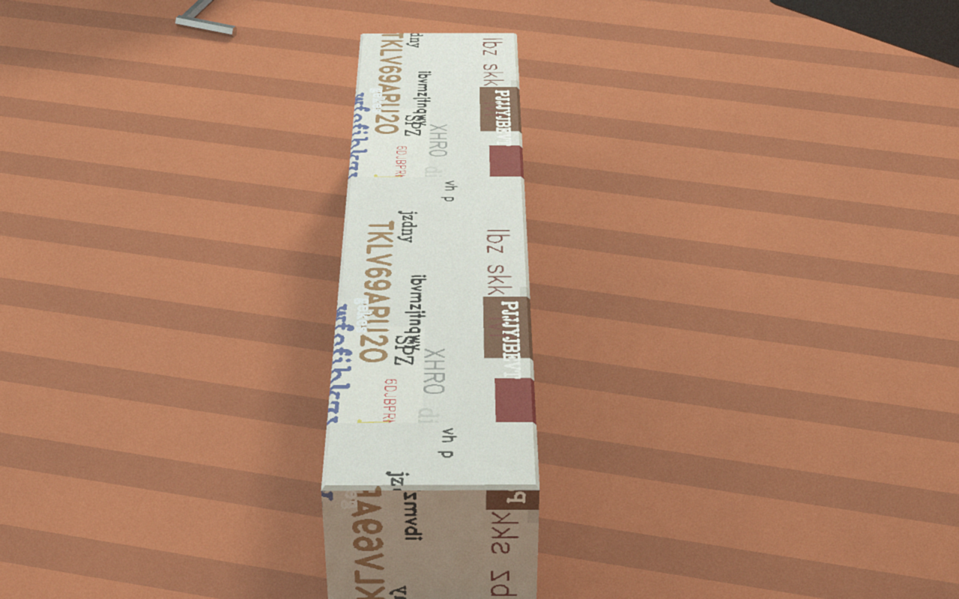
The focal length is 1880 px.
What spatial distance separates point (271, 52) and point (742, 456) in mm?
235

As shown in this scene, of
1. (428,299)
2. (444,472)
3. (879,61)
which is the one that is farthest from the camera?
(879,61)

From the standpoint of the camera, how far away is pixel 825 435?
1.498 ft

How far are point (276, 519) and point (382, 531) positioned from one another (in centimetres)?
4.7

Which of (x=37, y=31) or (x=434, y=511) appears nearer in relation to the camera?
(x=434, y=511)

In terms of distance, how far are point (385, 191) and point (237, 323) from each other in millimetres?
55

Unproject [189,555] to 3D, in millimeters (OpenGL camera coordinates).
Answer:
(-65, -58, -423)

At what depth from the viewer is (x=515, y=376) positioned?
0.415 m

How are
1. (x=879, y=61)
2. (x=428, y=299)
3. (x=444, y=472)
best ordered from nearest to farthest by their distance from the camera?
(x=444, y=472) → (x=428, y=299) → (x=879, y=61)

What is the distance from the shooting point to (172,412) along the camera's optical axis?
0.463 meters

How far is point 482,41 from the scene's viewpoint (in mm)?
537

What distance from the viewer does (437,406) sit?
0.407 metres

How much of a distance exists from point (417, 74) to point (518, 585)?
173 millimetres

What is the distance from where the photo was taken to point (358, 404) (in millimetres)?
407

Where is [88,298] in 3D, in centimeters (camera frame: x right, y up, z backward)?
(-10.4, 0.0, -50.1)

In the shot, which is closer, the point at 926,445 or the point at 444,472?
the point at 444,472

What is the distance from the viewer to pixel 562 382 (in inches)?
18.60

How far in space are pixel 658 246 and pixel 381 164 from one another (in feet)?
0.280

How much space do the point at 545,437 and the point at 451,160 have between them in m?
0.079

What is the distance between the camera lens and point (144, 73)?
597 mm

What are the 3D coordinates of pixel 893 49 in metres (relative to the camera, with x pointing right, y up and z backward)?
(0.134, 0.081, -0.610)

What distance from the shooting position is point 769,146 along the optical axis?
0.563m
